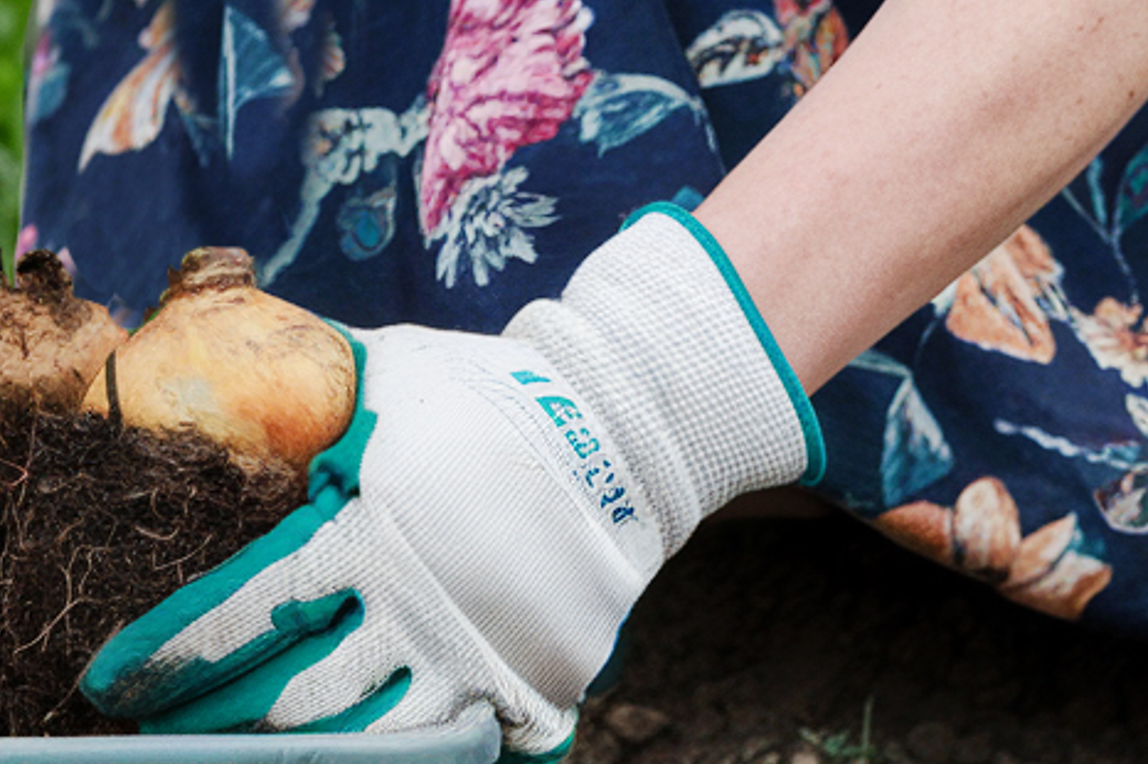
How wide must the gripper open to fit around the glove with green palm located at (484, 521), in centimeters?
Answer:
10.9 centimeters
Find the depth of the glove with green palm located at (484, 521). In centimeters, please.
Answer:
111.2 centimeters
